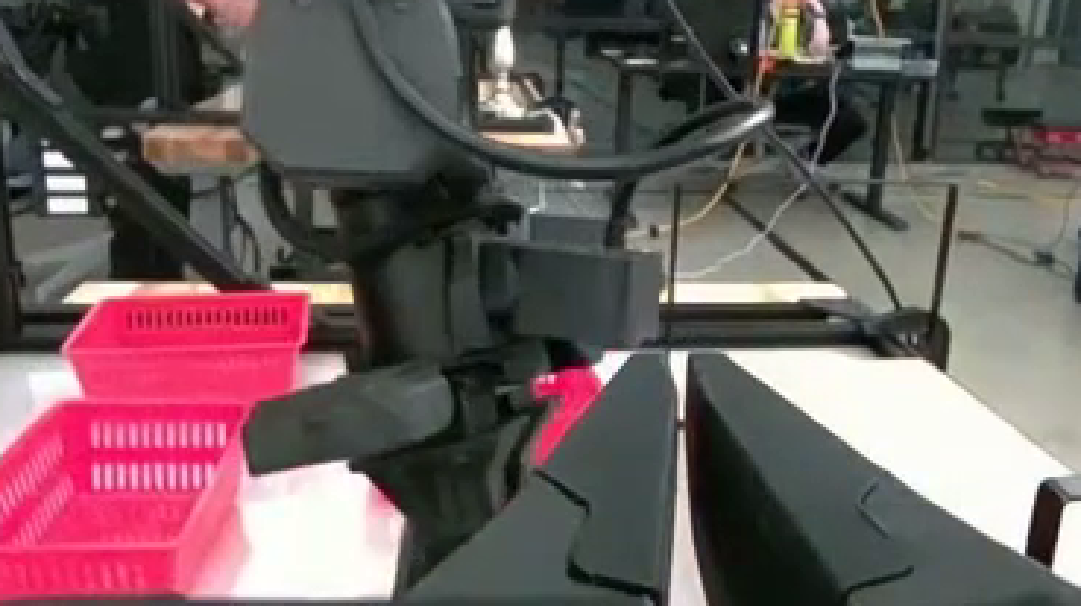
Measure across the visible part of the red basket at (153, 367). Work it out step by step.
Real size ≈ 15.3 cm
Edges: (65, 346), (300, 346)
Apparent size = 300 − 65 = 235 px
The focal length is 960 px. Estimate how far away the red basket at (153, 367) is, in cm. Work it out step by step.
Distance = focal length × real size / apparent size = 960 × 15.3 / 235 = 62.5 cm
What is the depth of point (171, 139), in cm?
162.9
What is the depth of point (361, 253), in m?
0.298
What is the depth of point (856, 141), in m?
4.101
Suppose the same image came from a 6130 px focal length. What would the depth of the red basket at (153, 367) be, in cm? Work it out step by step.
Distance = focal length × real size / apparent size = 6130 × 15.3 / 235 = 399.1 cm
